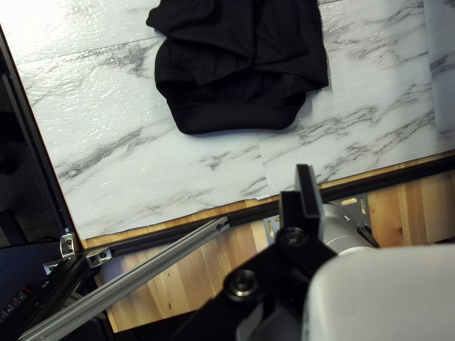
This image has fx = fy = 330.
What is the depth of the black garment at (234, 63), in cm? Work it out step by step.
True span: about 25.1 cm
Endpoints: (155, 68), (325, 59)
Span in the image = sqrt((325 - 155)^2 + (68 - 59)^2) = 170 px
Depth = focal length * true span / span in the image = 330 * 25.1 / 170 = 48.7 cm
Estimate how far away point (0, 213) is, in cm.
124.8
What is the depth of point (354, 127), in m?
0.554
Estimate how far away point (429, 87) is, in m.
0.562
